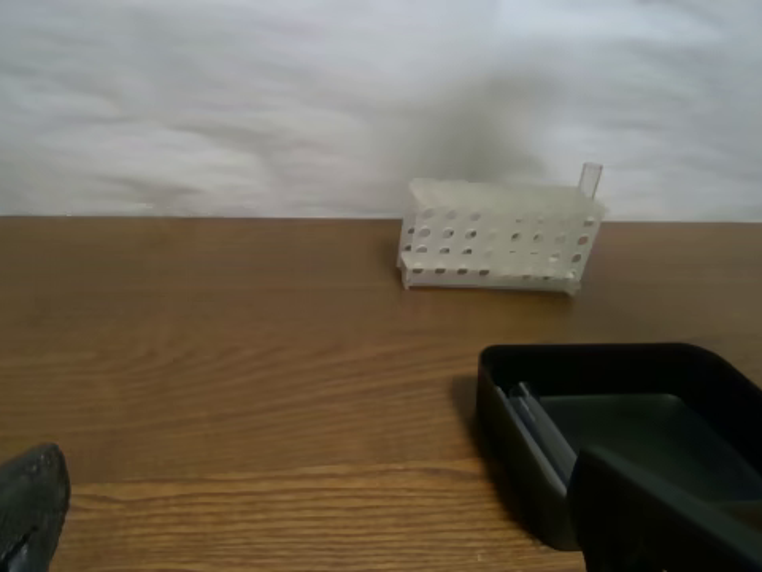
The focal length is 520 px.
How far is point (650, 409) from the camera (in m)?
0.374
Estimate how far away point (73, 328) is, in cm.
41.8
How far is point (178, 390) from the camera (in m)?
0.364
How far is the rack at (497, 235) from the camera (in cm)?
49.1
